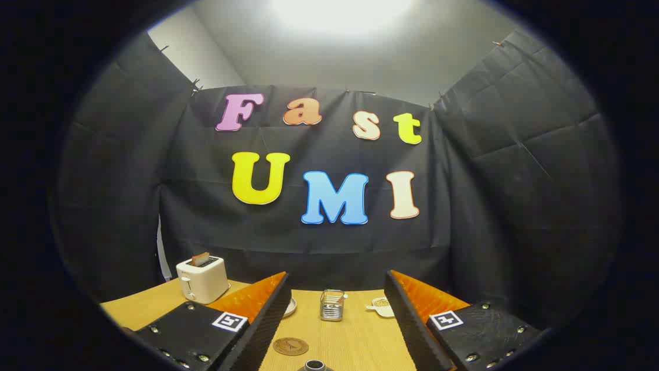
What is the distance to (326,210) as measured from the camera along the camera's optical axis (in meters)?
0.912

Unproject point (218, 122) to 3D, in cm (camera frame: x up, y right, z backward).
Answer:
(50.1, -74.7, -107.5)

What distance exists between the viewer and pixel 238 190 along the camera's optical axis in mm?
943

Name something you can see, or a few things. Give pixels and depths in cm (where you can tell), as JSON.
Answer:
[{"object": "white plate", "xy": [290, 306]}, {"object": "small white dish", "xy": [381, 306], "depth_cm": 52.0}, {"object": "round brown coaster", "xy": [290, 346]}, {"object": "white toaster", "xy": [202, 278], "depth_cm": 46.3}, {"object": "wooden table", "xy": [365, 356]}, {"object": "clear glass cup", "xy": [332, 305]}]

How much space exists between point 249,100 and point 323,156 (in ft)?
2.450

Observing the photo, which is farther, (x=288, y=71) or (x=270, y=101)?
(x=288, y=71)

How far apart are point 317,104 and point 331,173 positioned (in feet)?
1.818

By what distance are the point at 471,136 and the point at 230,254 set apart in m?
1.436

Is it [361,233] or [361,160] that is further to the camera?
[361,160]

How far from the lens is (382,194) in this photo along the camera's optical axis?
0.933 metres

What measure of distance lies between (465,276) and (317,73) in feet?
8.352

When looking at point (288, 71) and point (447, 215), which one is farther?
point (288, 71)

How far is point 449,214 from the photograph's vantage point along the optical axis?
0.860 metres

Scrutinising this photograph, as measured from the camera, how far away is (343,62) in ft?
5.802

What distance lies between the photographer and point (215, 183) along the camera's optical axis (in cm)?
94.8

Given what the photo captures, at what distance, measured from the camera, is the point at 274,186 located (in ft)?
3.126

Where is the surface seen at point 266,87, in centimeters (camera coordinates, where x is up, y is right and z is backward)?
(82.4, -46.3, -117.7)

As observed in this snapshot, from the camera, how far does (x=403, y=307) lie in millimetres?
86
